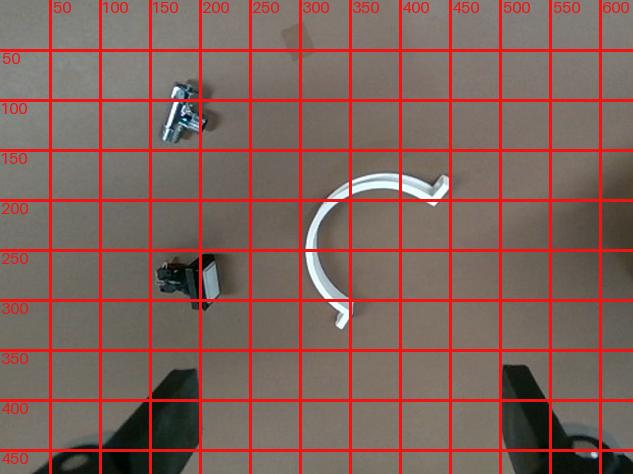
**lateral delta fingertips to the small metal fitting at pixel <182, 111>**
left 0.182 m

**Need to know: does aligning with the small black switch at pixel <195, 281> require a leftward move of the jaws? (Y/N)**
Y

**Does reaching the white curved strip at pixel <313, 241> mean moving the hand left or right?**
left

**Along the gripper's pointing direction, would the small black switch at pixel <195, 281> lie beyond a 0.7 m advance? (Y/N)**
N

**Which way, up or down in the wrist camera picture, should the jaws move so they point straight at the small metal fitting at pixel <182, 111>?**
up

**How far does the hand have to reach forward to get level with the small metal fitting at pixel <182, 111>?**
0.324 m

